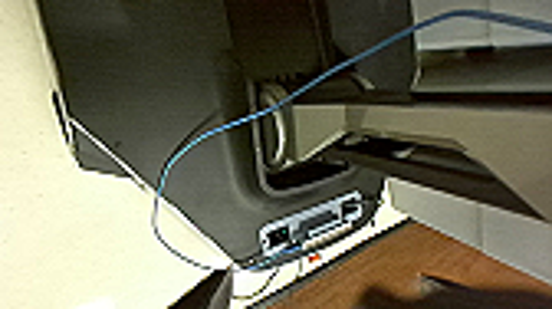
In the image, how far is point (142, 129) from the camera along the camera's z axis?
1.287 ft

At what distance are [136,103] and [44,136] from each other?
346mm

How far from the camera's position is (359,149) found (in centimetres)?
34.1

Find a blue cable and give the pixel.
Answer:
[215, 133]

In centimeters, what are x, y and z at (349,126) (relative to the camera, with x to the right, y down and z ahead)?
(7.8, -3.0, 31.5)

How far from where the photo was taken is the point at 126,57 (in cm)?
38.2

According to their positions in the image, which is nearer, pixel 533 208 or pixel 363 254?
pixel 533 208

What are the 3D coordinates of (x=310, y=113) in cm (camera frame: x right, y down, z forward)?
(4.0, -4.8, 34.9)

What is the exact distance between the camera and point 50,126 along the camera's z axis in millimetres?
593

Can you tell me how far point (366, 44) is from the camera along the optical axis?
565 mm

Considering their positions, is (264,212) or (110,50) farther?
(264,212)

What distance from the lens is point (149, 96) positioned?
1.293 feet

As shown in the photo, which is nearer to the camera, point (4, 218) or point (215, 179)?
point (215, 179)

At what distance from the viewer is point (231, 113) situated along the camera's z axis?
432mm

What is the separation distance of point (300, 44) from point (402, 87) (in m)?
0.239

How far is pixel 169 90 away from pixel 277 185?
21.1 centimetres

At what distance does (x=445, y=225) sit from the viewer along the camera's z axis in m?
1.037

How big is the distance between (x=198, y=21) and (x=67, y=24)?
156 millimetres
